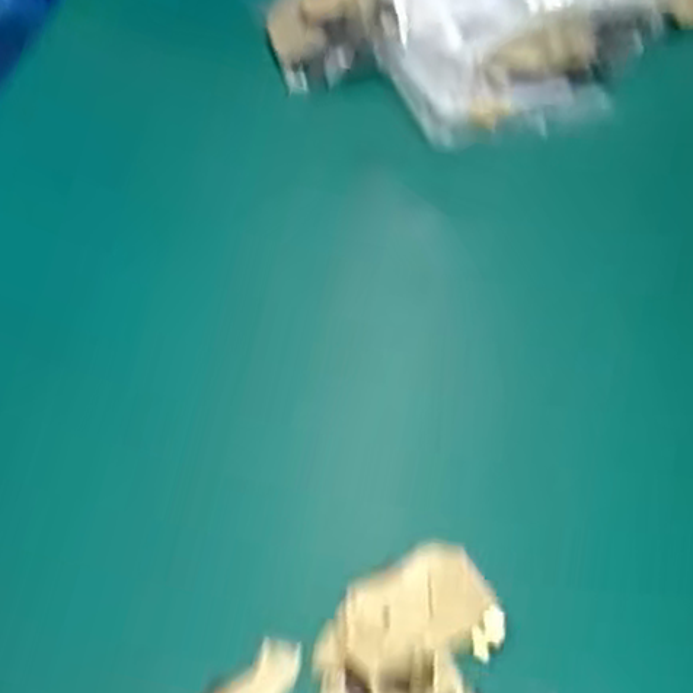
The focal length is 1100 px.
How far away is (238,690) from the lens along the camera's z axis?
0.270m

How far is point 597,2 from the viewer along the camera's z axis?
459mm

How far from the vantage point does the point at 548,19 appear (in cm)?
45.2

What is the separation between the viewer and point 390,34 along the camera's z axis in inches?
18.57

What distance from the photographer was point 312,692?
0.885 ft

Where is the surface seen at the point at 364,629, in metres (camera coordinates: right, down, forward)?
(0.005, 0.071, 0.279)

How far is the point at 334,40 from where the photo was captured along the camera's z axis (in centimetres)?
46.6

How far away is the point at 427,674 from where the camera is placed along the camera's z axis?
0.888 ft

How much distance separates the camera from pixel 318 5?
1.580 feet

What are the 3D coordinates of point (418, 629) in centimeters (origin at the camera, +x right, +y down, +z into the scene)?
(1.8, 7.1, 27.8)

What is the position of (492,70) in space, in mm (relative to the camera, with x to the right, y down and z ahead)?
(59, -110, 437)

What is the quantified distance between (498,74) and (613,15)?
0.060 meters

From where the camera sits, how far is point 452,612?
0.285 meters
